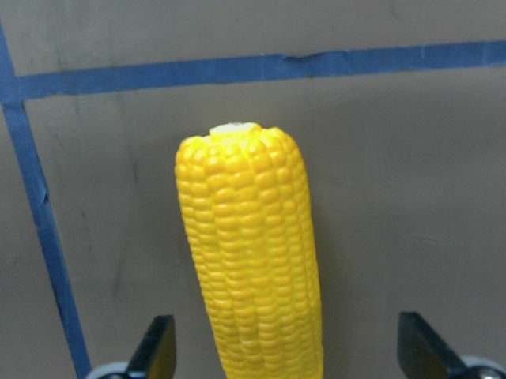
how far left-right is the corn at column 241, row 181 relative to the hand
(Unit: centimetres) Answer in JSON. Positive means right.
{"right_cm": -1.7}
